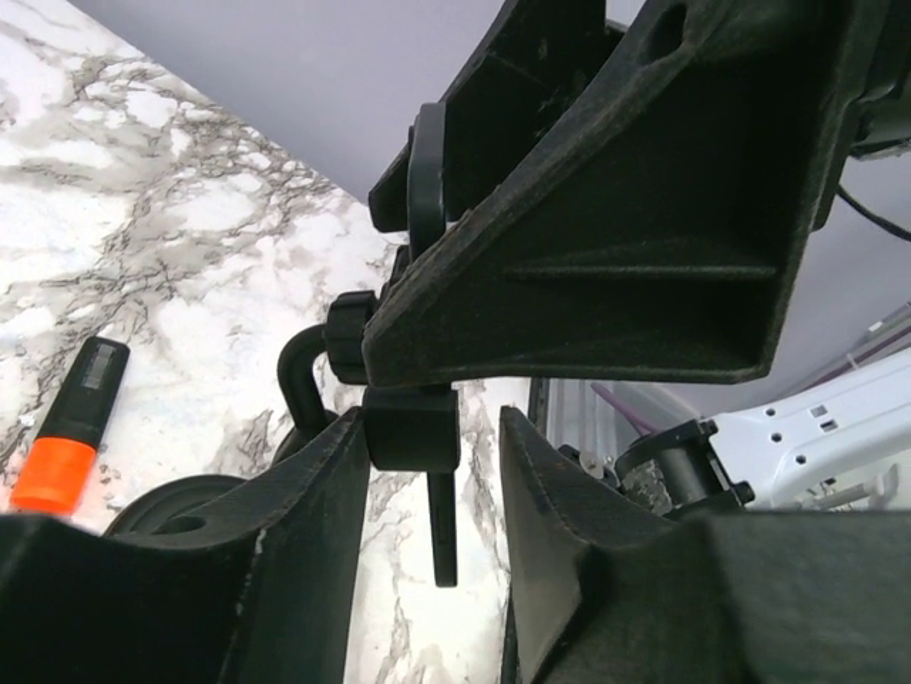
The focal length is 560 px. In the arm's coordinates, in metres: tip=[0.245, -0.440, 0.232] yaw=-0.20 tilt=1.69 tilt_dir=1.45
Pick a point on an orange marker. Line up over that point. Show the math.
Orange marker: at (54, 473)
Going straight down, the gripper lands at: (434, 419)
Error right in the image ≈ -0.101 m
Error up in the image ≈ 0.059 m (measured in the arm's xy plane; from this camera angle, the point appears below the landing spot)
Image right, in the arm's axes = (cos(yaw), sin(yaw)) = (cos(-0.20), sin(-0.20)) = (0.980, -0.199)
Image up, in the arm's axes = (-sin(yaw), cos(yaw)) = (0.199, 0.980)
Move = error right × image right + error up × image up = -0.101 × (0.980, -0.199) + 0.059 × (0.199, 0.980) = (-0.087, 0.078) m
Target = tip + move = (0.245, -0.440) + (-0.087, 0.078) = (0.158, -0.362) m
Length of the move = √((-0.087)² + 0.078²) = 0.117 m
Lined up before the move (within 0.02 m)? 0.117 ≥ 0.02, so no
